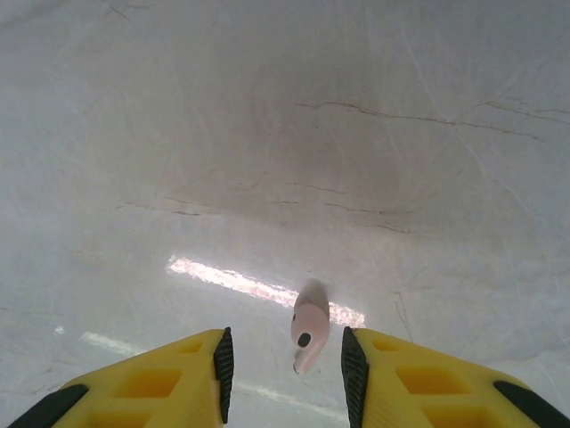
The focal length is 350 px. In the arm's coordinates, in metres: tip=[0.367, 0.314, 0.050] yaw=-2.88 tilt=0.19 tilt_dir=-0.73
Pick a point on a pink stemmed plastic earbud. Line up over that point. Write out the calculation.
Pink stemmed plastic earbud: pixel (309, 325)
Where the gripper would land: (296, 280)
Offset right in the picture ≈ 0.006 m
Offset up in the picture ≈ -0.008 m
Picture right, in the arm's axes = (cos(yaw), sin(yaw)) = (cos(-2.88), sin(-2.88)) = (-0.966, -0.259)
Picture up, in the arm's axes = (-sin(yaw), cos(yaw)) = (0.259, -0.966)
Move = offset right · picture right + offset up · picture up = 0.006 · (-0.966, -0.259) + (-0.008) · (0.259, -0.966) = (-0.008, 0.006) m
Goal = tip + move = (0.367, 0.314) + (-0.008, 0.006) = (0.359, 0.320) m
Distance to move = √((-0.008)² + 0.006²) = 0.010 m
Lined up before the move (within 0.02 m)? 0.010 < 0.02, so yes
